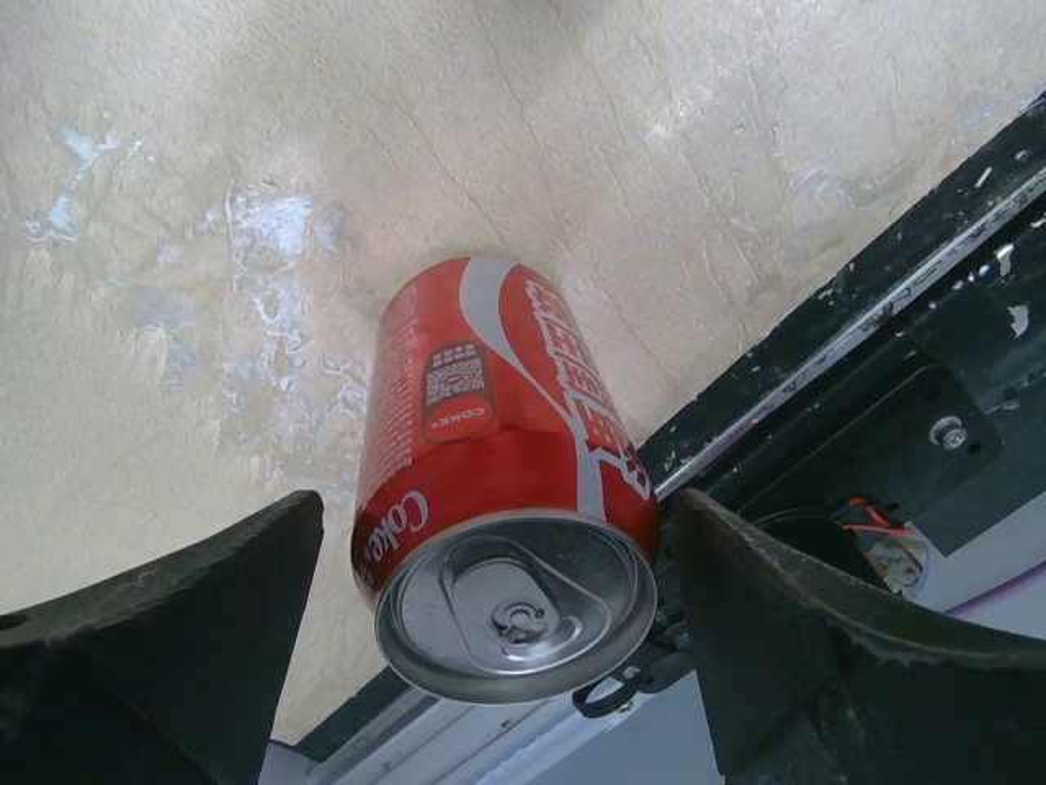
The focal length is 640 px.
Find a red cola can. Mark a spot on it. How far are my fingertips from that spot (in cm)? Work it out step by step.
Where the fingertips would meet: at (495, 505), depth ≈ 14.8 cm
Red cola can: at (507, 532), depth ≈ 11.1 cm
Ahead = object depth - fingertip depth = 11.1 - 14.8 = -3.7 cm
Right of the fingertips ≈ 0.4 cm
Down from the fingertips ≈ -0.1 cm
Straight-line distance = √(ahead² + right² + down²) = √((-3.7)² + 0.4² + (-0.1)²) = 3.7 cm
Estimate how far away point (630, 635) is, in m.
0.130
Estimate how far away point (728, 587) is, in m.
0.108
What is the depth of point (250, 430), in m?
0.226
